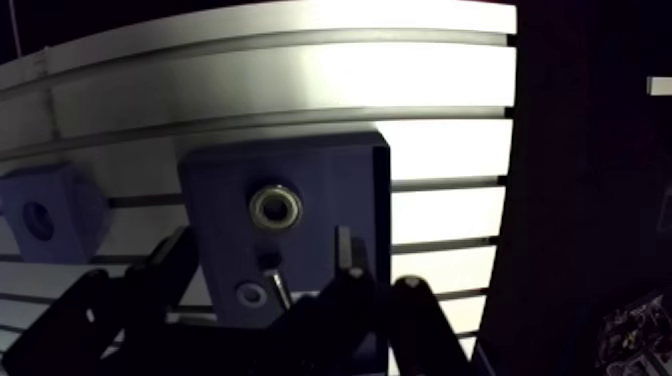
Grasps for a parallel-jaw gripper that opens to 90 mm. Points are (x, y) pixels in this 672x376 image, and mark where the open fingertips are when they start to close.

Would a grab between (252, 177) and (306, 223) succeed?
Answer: Yes

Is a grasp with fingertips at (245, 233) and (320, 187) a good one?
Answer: Yes

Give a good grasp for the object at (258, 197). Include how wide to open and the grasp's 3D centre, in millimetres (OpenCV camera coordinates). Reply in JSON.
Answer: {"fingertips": [[235, 196], [316, 215]], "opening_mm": 55, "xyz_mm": [-36, 5, 248]}

